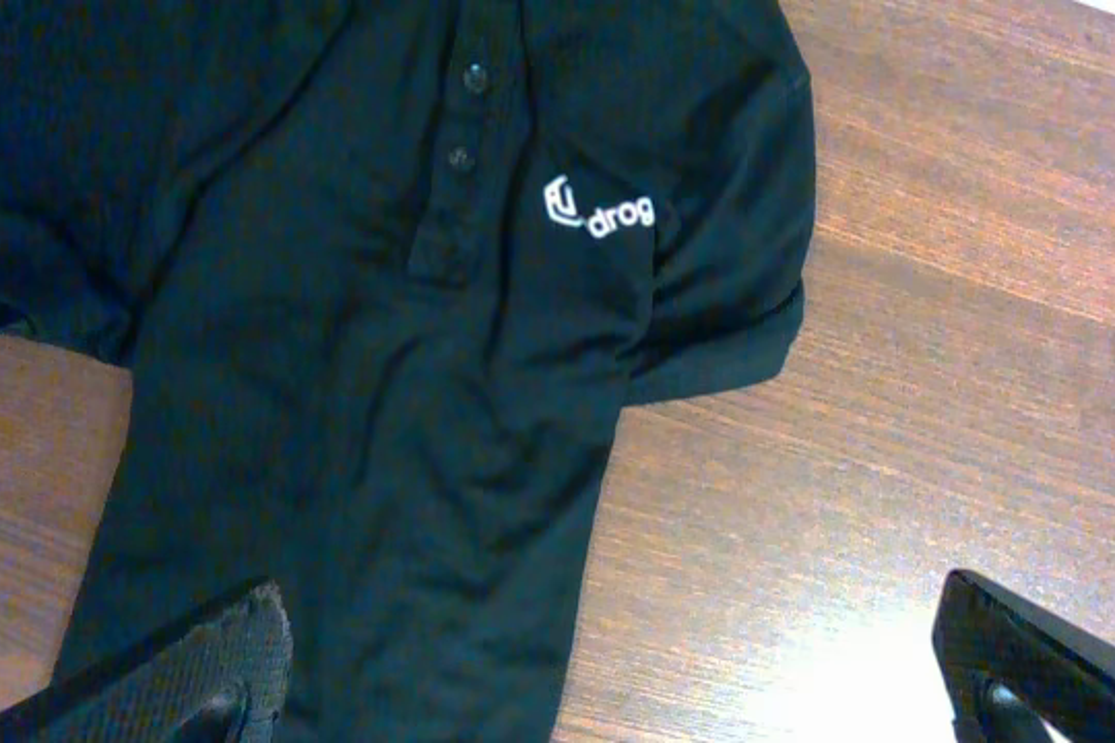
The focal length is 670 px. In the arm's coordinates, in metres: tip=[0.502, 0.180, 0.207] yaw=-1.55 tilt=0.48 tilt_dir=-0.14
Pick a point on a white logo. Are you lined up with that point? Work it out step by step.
White logo: pixel (636, 213)
Going straight down, the gripper lands at: (574, 454)
Gap right in the image ~ 0.025 m
Gap up in the image ~ 0.105 m
Image right, in the arm's axes = (cos(yaw), sin(yaw)) = (cos(-1.55), sin(-1.55)) = (0.021, -1.000)
Image up, in the arm's axes = (-sin(yaw), cos(yaw)) = (1.000, 0.021)
Move = gap right * image right + gap up * image up = 0.025 * (0.021, -1.000) + 0.105 * (1.000, 0.021) = (0.106, -0.023) m
Target = tip + move = (0.502, 0.180) + (0.106, -0.023) = (0.608, 0.157) m
Length of the move = sqrt(0.106**2 + (-0.023)**2) = 0.108 m
Lined up (within 0.02 m)? 0.108 >= 0.02, so no
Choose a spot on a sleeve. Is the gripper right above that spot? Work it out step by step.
Sleeve: pixel (736, 230)
Going straight down, the gripper lands at: (574, 454)
Gap right in the image ~ 0.069 m
Gap up in the image ~ 0.100 m
Image right, in the arm's axes = (cos(yaw), sin(yaw)) = (cos(-1.55), sin(-1.55)) = (0.021, -1.000)
Image up, in the arm's axes = (-sin(yaw), cos(yaw)) = (1.000, 0.021)
Move = gap right * image right + gap up * image up = 0.069 * (0.021, -1.000) + 0.100 * (1.000, 0.021) = (0.101, -0.067) m
Target = tip + move = (0.502, 0.180) + (0.101, -0.067) = (0.603, 0.113) m
Length of the move = sqrt(0.101**2 + (-0.067)**2) = 0.121 m
Lined up (within 0.02 m)? 0.121 >= 0.02, so no
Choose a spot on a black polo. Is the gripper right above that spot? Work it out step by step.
Black polo: pixel (416, 225)
Going straight down, the gripper lands at: (574, 454)
Gap right in the image ~ -0.070 m
Gap up in the image ~ 0.099 m
Image right, in the arm's axes = (cos(yaw), sin(yaw)) = (cos(-1.55), sin(-1.55)) = (0.021, -1.000)
Image up, in the arm's axes = (-sin(yaw), cos(yaw)) = (1.000, 0.021)
Move = gap right * image right + gap up * image up = -0.070 * (0.021, -1.000) + 0.099 * (1.000, 0.021) = (0.098, 0.072) m
Target = tip + move = (0.502, 0.180) + (0.098, 0.072) = (0.600, 0.252) m
Length of the move = sqrt(0.098**2 + 0.072**2) = 0.122 m
Lined up (within 0.02 m)? 0.122 >= 0.02, so no
